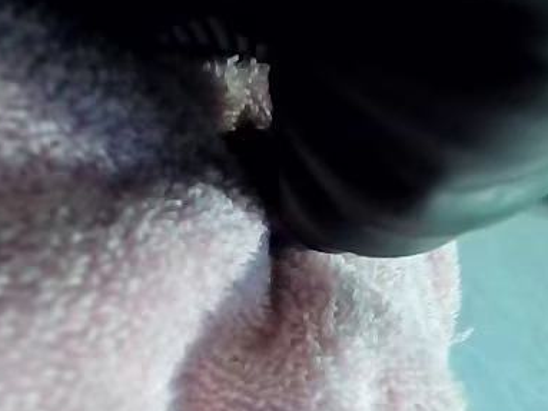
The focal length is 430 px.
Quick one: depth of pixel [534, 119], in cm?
5.8 cm from the camera.
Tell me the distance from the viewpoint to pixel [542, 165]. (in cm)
It's about 6.6 cm away.
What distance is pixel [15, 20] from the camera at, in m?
About 0.069 m.
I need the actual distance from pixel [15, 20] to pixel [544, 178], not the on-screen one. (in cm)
They're about 8.4 cm apart.
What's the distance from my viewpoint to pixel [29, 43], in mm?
Maybe 70 mm.
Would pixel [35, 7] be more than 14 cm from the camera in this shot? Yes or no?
No
